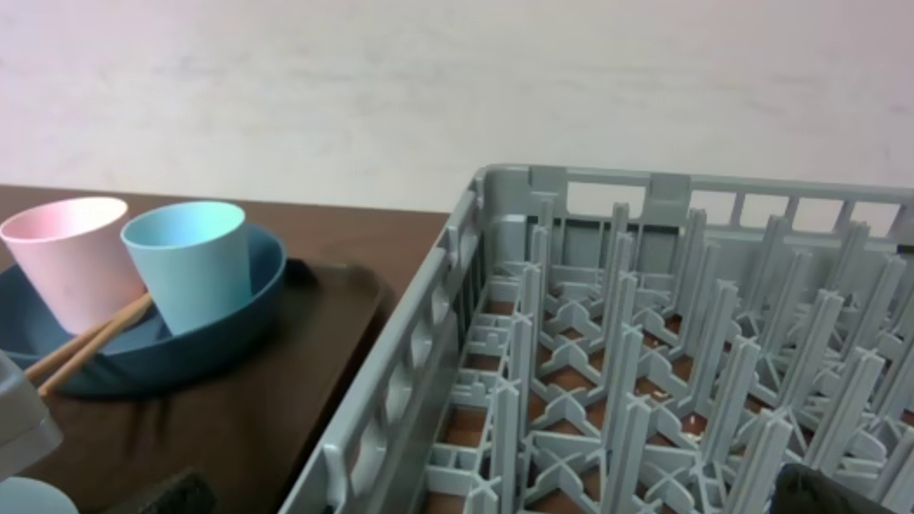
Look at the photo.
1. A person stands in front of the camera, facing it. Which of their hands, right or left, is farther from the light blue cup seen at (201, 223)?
left
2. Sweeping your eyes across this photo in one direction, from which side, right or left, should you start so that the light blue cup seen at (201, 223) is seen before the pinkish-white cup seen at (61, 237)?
right
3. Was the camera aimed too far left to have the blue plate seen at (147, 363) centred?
no
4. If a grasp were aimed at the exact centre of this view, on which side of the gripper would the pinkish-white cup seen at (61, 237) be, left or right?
left
